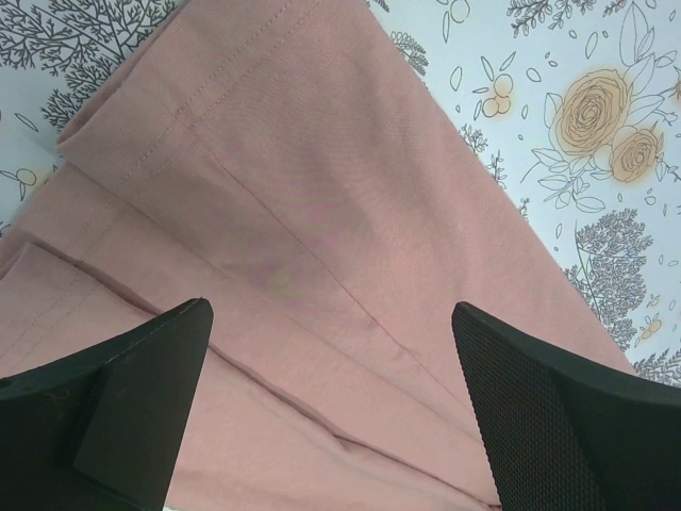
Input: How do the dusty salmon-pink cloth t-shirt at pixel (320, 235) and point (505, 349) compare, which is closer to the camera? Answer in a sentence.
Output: The nearer to the camera, of the dusty salmon-pink cloth t-shirt at pixel (320, 235) and point (505, 349), is point (505, 349).
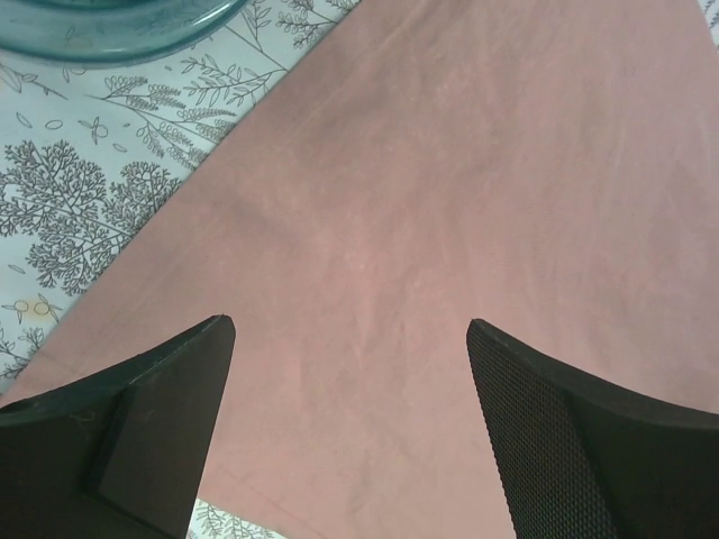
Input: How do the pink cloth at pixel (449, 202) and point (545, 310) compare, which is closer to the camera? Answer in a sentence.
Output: The nearer to the camera, of the pink cloth at pixel (449, 202) and point (545, 310), is the pink cloth at pixel (449, 202).
